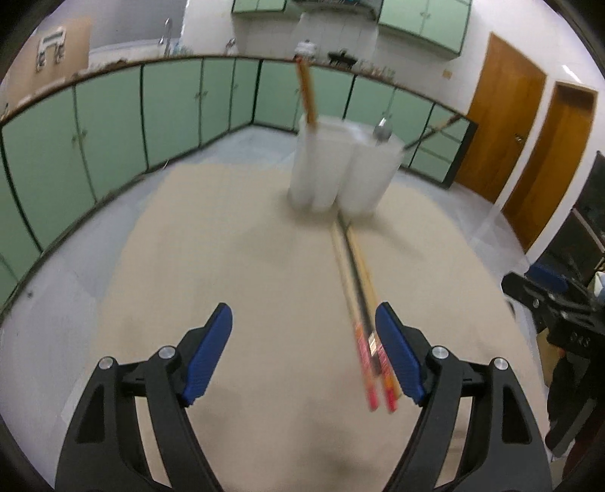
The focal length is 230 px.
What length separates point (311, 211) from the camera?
1.104ft

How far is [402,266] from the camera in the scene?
0.290m

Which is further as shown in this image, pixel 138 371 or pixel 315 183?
pixel 315 183

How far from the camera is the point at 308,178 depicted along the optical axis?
0.967 ft

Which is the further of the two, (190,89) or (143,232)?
(190,89)

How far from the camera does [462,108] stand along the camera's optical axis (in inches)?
68.67

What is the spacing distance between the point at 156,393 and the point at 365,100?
2.213 metres

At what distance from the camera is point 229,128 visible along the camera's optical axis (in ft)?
6.051

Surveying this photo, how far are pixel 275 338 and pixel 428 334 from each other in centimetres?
16.5

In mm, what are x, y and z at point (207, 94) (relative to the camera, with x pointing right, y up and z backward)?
(-713, 1139, -1328)

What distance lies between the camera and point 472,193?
2.210 m

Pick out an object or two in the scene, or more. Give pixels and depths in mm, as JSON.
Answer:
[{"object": "beige table", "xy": [212, 242], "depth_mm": 261}, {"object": "metal spoon", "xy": [383, 132], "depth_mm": 306}, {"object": "reddish-brown chopstick", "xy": [307, 94], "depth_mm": 196}]

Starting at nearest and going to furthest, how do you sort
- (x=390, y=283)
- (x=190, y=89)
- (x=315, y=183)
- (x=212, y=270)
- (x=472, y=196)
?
(x=212, y=270) → (x=390, y=283) → (x=315, y=183) → (x=190, y=89) → (x=472, y=196)

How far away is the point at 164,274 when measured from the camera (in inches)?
8.49

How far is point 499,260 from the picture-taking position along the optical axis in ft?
4.354

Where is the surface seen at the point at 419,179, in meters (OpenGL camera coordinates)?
(1.115, 0.664, -1.975)

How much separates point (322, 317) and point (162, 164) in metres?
1.586

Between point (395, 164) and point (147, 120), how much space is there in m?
1.418
